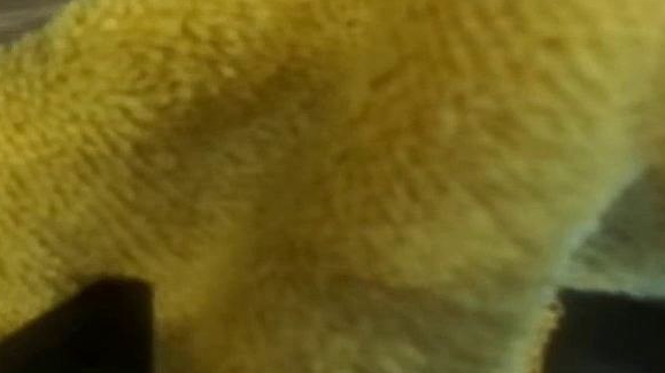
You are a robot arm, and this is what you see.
Seen from the camera, the crumpled yellow terry towel at column 310, row 114 lies at a depth of 12cm.
The segment joining the crumpled yellow terry towel at column 310, row 114 and the surface at column 606, row 16 has a length of 4cm.
Along the camera's viewing axis, the surface at column 157, row 77 is 11cm out.
The surface at column 361, row 315 is at a depth of 12cm.
From where the picture was taken, the surface at column 319, row 147 is about 12cm away.
The surface at column 642, row 26 lies at roughly 10cm from the camera.
As the crow flies, the surface at column 361, row 315 to the surface at column 256, row 85 is 3cm.
